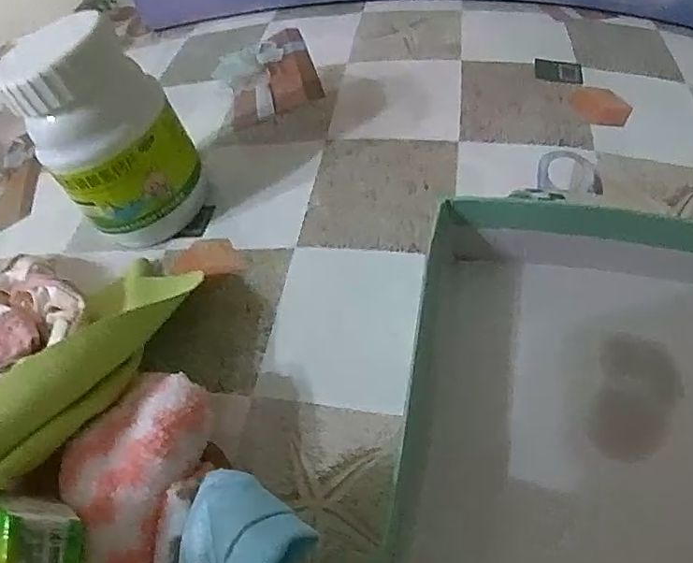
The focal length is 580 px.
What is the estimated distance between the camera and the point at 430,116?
26.8 cm

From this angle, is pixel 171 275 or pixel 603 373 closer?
pixel 603 373

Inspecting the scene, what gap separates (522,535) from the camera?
151 mm

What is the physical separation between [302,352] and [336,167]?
9.5cm

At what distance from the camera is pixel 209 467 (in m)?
0.178

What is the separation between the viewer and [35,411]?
0.479 ft

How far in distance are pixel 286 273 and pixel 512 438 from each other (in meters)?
0.107

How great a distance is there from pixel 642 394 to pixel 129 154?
0.665 feet

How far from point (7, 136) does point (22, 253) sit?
0.410ft

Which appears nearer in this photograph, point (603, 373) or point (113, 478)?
point (113, 478)

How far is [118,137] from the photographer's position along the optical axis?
20.5 centimetres

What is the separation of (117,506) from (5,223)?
22.9 centimetres

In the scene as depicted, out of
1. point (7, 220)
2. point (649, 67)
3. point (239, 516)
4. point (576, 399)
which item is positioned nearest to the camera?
point (239, 516)

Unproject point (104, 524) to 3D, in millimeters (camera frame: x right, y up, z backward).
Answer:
(-64, -64, -134)

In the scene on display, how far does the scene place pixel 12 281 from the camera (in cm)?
23.0

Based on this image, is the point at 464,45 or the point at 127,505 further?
the point at 464,45

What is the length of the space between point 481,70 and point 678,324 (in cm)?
16.4

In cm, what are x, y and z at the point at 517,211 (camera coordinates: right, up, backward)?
(5.8, 2.6, -19.0)

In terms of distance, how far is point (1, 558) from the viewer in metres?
0.108

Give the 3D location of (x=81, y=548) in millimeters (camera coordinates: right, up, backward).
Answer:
(-69, -69, -128)

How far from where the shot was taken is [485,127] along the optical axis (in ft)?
0.843

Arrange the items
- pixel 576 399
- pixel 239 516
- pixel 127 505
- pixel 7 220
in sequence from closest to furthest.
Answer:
pixel 239 516
pixel 127 505
pixel 576 399
pixel 7 220

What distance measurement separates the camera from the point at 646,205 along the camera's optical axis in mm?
217
